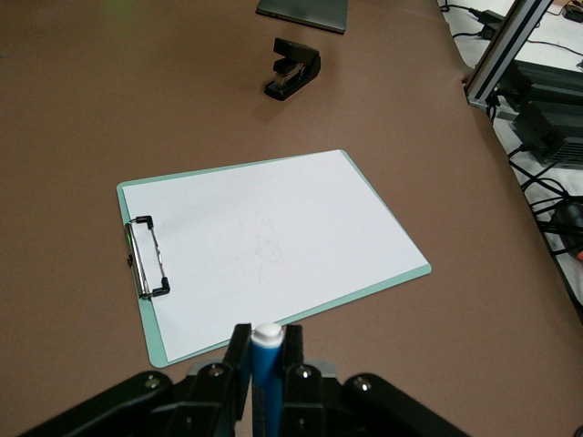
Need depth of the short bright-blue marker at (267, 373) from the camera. Around 14.4 centimeters.
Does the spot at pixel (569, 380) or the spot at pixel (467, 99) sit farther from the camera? The spot at pixel (467, 99).
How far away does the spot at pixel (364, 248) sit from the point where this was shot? Around 40.9 centimeters.
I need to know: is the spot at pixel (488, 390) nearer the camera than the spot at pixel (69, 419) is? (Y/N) N.
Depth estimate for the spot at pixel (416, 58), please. Around 79.9 centimeters.
